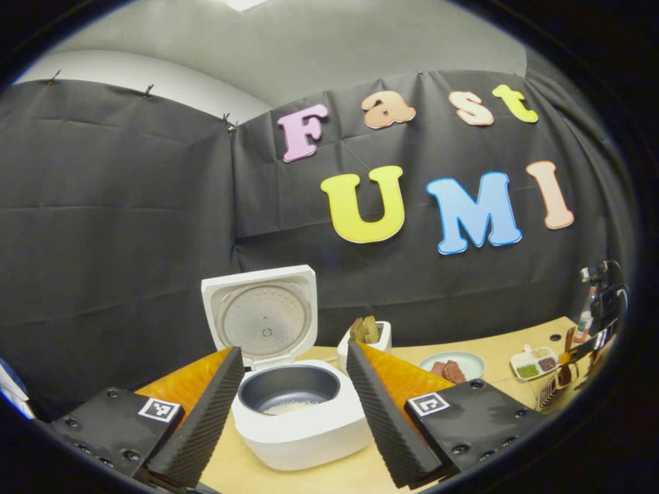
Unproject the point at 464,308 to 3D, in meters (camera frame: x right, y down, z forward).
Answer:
(0.537, 0.263, 0.763)

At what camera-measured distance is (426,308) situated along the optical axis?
2.728ft

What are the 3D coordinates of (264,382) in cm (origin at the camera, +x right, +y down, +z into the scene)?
(-13.9, 36.8, 44.7)

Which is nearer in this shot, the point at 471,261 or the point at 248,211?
the point at 471,261

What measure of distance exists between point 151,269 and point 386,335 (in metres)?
0.907

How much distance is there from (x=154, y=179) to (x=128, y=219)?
0.257 meters

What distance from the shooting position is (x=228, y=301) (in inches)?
17.39

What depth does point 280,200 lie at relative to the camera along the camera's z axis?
109.7 cm

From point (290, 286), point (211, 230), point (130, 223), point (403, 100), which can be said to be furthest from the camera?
point (211, 230)

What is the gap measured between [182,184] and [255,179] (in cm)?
40.5

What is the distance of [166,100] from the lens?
2.689ft

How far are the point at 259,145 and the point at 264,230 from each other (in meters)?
0.591

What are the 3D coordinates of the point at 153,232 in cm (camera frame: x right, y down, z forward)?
(-72.6, -6.9, 76.1)

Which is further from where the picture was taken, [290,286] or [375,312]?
[375,312]

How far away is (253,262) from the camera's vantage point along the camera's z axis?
1.137m

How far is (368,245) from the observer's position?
3.046ft

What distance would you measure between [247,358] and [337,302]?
0.546 m

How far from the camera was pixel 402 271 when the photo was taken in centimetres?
87.3

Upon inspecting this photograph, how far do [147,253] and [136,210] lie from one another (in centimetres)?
21.3

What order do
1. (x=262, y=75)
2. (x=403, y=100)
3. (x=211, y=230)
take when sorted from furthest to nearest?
(x=262, y=75)
(x=211, y=230)
(x=403, y=100)

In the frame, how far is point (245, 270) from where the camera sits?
1153 mm

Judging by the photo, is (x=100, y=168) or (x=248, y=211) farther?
(x=248, y=211)

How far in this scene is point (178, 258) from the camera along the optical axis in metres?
0.858
